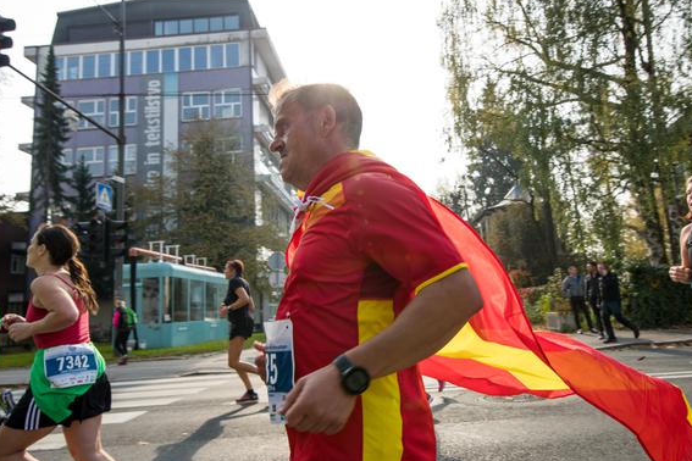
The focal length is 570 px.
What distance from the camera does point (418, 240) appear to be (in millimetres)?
1396

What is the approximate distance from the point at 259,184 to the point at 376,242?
37904 mm

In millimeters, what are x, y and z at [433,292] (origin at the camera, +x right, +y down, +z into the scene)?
(206, 144, 1333)

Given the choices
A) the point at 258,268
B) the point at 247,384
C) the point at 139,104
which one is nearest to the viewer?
the point at 247,384

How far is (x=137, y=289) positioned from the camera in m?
22.3

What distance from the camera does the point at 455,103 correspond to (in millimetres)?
19821

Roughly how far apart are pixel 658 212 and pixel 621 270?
2.05m

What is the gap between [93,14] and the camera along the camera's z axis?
4842cm

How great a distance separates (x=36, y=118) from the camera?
4192 centimetres

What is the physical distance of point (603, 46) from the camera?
17.0m

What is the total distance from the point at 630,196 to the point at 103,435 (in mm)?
16417

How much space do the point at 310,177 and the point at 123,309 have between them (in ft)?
52.4

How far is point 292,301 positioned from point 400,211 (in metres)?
0.39

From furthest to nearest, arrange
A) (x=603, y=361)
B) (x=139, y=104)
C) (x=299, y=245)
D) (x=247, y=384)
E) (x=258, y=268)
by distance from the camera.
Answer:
(x=139, y=104)
(x=258, y=268)
(x=247, y=384)
(x=603, y=361)
(x=299, y=245)

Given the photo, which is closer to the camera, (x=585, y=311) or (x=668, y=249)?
(x=585, y=311)

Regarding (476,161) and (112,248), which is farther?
(476,161)

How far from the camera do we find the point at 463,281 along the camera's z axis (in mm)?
1346

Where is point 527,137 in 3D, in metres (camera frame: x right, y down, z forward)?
(5.51, -2.83, 17.26)

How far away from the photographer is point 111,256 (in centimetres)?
1530

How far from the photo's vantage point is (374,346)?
4.34 feet

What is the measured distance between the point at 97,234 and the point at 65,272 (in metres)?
12.3

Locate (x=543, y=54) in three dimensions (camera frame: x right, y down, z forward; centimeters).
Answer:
(606, -540, 1749)

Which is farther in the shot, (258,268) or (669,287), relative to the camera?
(258,268)
